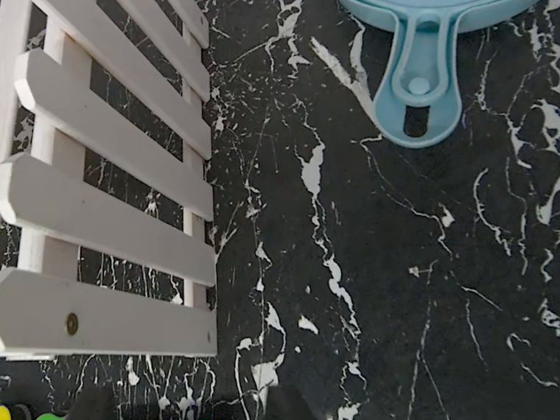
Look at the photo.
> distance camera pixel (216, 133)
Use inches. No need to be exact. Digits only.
13
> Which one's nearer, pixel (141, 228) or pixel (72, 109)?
pixel (72, 109)
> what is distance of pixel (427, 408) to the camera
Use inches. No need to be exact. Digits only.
10
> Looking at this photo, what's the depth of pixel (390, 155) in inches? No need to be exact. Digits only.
11
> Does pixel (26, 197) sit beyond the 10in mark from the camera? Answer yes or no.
No
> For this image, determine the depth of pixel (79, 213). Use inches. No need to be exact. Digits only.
7
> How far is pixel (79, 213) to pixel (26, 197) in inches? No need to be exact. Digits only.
1
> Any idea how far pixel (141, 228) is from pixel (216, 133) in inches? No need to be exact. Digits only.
5
